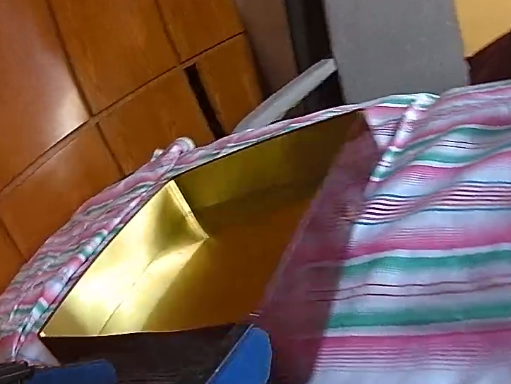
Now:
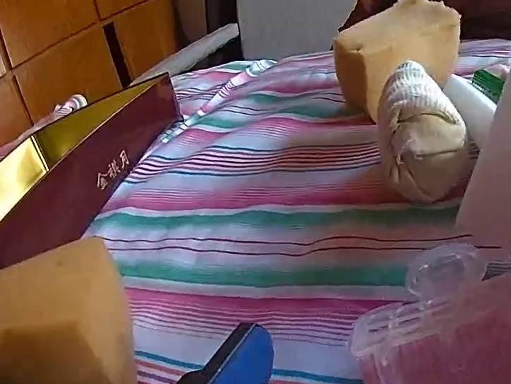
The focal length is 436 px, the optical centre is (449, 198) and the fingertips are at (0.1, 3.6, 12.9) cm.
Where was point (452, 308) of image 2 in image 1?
out of view
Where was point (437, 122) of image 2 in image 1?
out of view
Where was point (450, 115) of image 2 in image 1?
out of view
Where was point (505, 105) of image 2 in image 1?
out of view
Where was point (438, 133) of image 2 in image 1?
out of view
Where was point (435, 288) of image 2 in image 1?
out of view
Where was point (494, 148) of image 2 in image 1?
out of view
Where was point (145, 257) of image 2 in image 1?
[473, 299]
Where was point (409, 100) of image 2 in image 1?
out of view
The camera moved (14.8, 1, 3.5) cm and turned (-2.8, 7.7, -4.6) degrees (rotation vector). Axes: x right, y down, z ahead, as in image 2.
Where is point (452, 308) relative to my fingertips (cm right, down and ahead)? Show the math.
In image 1: out of view, so can't triangulate
Depth ≈ 12.2 cm
Right of the camera = (x − centre x) × depth ÷ focal length = (452 − 449) × 12.2 ÷ 436 = 0.1 cm
Down from the camera = (y − centre y) × depth ÷ focal length = (308 − 198) × 12.2 ÷ 436 = 3.1 cm
From the fingertips = (right, down, depth) − fingertips = (0.1, 3.1, 12.2) − (0.1, 3.6, 12.9) = (0.0, -0.5, -0.7) cm
Is that point where the fingertips would close? yes
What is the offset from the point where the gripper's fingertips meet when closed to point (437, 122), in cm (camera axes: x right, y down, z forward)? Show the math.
In image 1: out of view, so can't triangulate
Depth ≈ 19.0 cm
Right of the camera = (x − centre x) × depth ÷ focal length = (437 − 449) × 19.0 ÷ 436 = -0.5 cm
Down from the camera = (y − centre y) × depth ÷ focal length = (122 − 198) × 19.0 ÷ 436 = -3.3 cm
From the fingertips = (right, down, depth) − fingertips = (-0.5, -3.3, 19.0) − (0.1, 3.6, 12.9) = (-0.6, -6.9, 6.1) cm
Is that point where the fingertips would close? no
